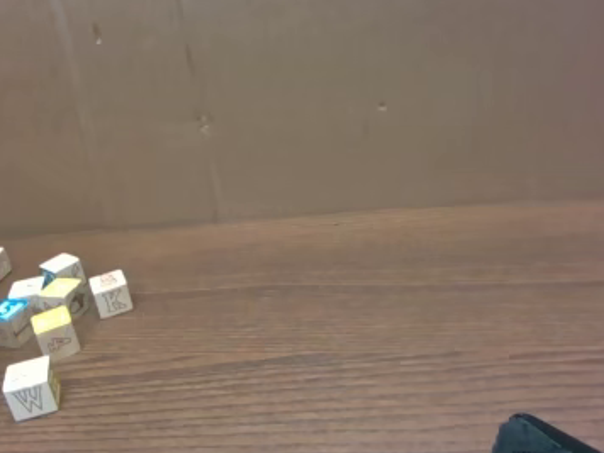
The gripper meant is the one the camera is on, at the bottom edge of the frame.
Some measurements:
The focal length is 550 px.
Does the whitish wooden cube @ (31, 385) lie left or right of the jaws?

Left

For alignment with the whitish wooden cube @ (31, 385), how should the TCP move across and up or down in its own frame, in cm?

Left 14.1 centimeters, down 17.9 centimeters

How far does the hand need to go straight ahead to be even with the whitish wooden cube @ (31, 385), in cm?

23.0 centimeters

